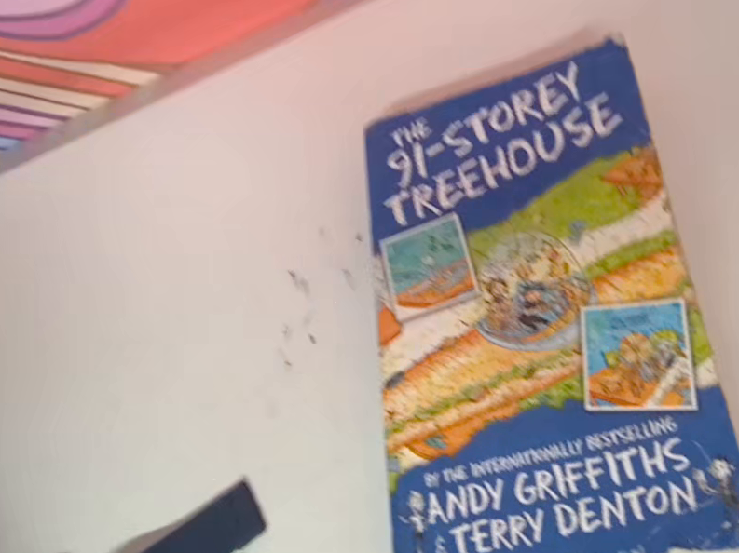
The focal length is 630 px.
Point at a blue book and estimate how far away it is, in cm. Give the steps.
Position in the image: (562, 450)
Edges: (379, 320), (694, 292)
Span in the image = √((694 − 379)² + (320 − 292)²) = 316 px
True span ≈ 13.5 cm
Distance from the camera = focal length × true span / span in the image = 630 × 13.5 / 316 = 26.9 cm
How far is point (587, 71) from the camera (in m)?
0.309
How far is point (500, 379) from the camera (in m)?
0.266
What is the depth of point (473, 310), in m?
0.281
